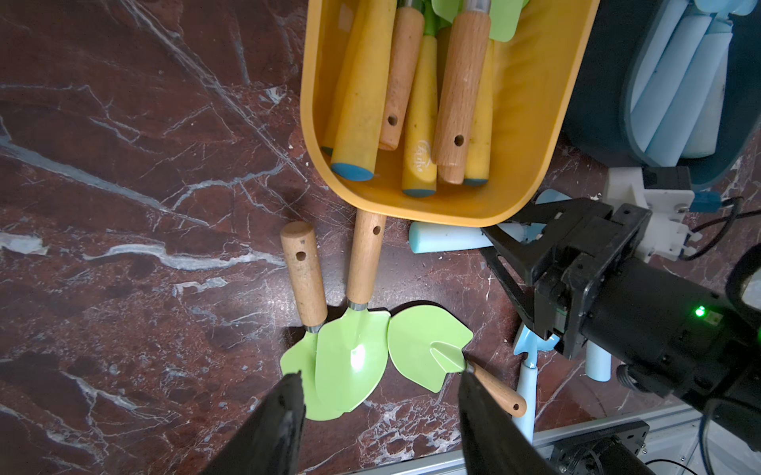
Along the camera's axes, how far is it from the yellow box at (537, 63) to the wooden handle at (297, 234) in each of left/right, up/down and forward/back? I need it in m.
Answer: left by 0.169, down by 0.117, back by 0.015
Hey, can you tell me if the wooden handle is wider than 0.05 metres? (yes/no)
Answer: No
